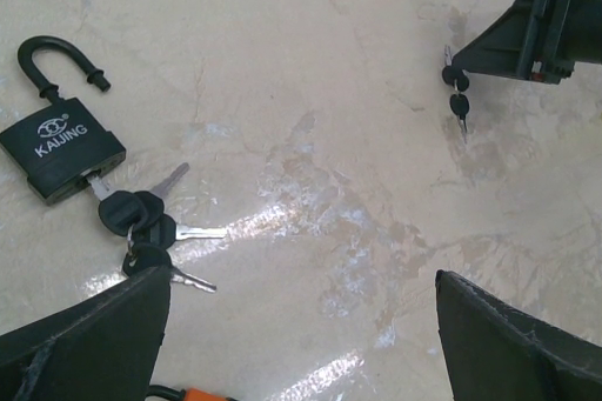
Input: Nudging the black padlock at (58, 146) sideways with fingers on its left side in the camera's view: toward the gripper or away from the gripper?
Output: toward the gripper
Input: From the camera's view, which side of the gripper, right or left, is opposite the side the black padlock is on?
Output: right
